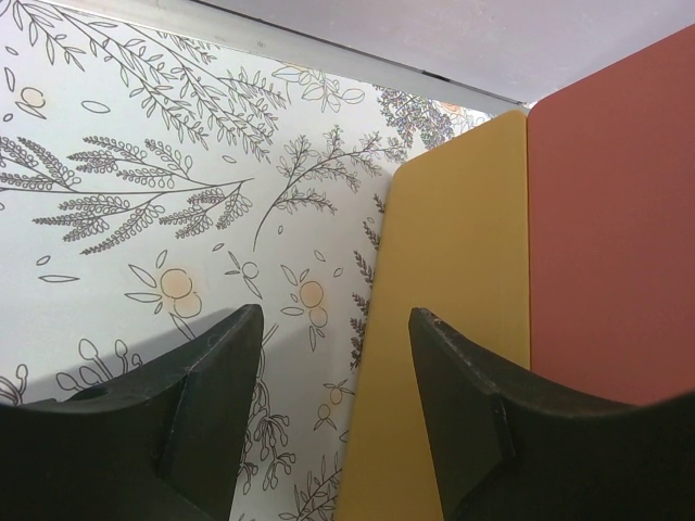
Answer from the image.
Checking point 108,347 against point 497,271, the farther from the camera turns out to be point 497,271.
Relative to the camera, point 151,455 sits at a depth of 6.4 cm.
From where the picture was taken, point 122,323 is about 12.6 cm away.
